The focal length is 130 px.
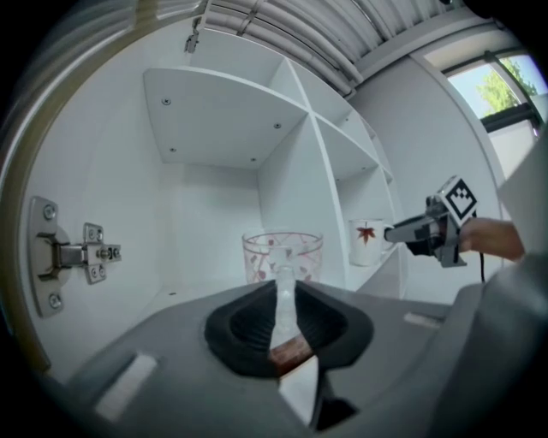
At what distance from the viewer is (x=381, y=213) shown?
0.430 m

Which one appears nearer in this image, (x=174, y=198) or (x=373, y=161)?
(x=174, y=198)

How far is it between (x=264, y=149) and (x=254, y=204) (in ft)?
0.513

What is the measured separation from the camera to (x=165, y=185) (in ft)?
0.835

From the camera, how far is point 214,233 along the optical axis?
1.001 ft

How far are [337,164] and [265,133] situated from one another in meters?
0.299

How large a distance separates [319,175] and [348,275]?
155 mm

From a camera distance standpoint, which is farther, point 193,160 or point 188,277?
point 193,160

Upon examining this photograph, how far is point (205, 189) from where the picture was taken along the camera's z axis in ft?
1.016

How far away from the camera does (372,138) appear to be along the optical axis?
655mm

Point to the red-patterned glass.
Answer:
[282,254]

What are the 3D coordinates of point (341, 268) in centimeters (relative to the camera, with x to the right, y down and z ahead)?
(8.6, 7.3, 16.4)

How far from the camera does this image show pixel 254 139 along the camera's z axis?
26.4 centimetres

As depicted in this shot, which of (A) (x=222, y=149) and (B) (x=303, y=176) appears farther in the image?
(A) (x=222, y=149)

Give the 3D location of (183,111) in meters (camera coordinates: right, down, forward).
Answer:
(-0.164, -0.178, 0.153)

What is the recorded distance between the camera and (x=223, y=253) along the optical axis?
12.08 inches

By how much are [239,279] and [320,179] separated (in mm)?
291

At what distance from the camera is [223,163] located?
13.20 inches
